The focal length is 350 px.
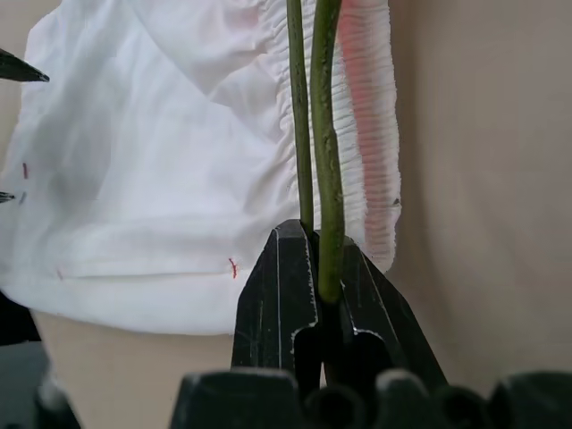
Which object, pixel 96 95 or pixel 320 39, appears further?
pixel 96 95

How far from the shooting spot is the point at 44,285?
260 millimetres

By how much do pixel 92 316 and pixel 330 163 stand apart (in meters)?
0.22

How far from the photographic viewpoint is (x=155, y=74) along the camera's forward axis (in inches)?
8.53

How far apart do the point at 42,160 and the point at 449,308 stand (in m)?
0.32

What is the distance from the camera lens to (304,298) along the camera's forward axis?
6.1 cm

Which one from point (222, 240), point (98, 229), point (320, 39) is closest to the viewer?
point (320, 39)

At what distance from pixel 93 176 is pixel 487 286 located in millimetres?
249

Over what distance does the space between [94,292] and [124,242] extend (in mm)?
44

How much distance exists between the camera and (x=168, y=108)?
0.21 m

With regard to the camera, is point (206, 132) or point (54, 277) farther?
point (54, 277)

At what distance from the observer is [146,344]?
195mm

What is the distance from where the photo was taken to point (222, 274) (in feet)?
0.55

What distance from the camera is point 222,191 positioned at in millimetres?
172

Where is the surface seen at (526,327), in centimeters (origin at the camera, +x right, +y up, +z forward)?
(7.4, -3.5, 10.7)

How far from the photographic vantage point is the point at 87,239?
0.772 ft

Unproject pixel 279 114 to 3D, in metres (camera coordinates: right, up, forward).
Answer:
(-0.001, 0.039, 0.138)

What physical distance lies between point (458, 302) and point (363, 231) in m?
0.04

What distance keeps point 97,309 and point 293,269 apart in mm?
200

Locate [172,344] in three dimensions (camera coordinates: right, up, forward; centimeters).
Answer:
(-5.8, -6.8, 18.5)

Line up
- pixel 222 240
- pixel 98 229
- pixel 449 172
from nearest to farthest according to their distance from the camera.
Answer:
pixel 449 172 < pixel 222 240 < pixel 98 229

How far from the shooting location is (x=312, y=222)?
0.288ft

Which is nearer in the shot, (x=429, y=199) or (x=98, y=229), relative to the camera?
(x=429, y=199)
